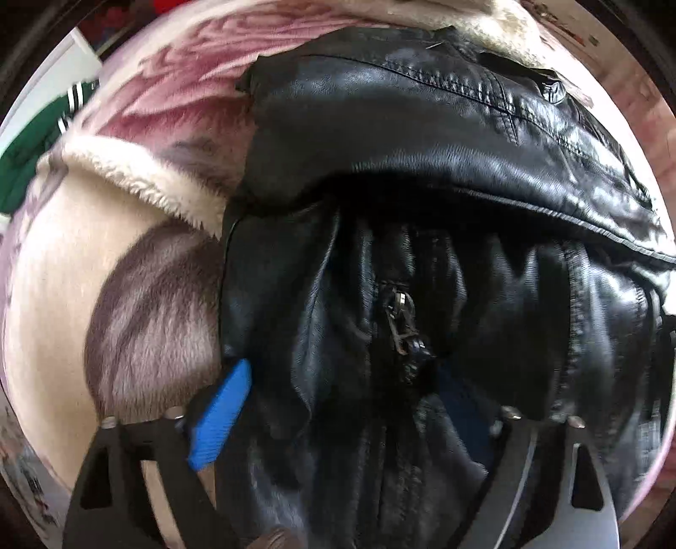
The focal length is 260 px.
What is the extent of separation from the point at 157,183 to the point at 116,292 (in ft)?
0.225

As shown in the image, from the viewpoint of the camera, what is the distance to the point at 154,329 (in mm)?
107

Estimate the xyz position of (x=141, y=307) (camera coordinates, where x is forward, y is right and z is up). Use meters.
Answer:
(0.110, -0.102, -0.012)

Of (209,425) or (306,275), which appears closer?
(209,425)

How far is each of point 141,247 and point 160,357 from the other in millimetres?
66

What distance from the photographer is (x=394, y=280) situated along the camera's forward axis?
0.351 ft

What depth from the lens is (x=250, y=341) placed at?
0.333ft

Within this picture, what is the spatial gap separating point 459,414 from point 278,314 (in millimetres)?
77

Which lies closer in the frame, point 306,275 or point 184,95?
point 306,275

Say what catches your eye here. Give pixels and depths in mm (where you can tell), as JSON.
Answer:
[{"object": "floral fleece blanket", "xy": [140, 296], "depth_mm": 111}, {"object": "black leather jacket", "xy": [423, 169]}]

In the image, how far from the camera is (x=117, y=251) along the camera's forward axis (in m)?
0.117

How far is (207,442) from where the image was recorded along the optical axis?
61 millimetres

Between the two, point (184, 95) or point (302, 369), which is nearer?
point (302, 369)

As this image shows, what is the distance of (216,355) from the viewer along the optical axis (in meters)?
0.107

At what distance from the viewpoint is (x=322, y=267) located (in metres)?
0.100

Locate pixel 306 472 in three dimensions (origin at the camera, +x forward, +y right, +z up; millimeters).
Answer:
(91, -12, -81)

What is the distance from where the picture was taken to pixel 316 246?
3.99 inches

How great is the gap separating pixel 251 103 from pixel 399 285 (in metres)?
0.159
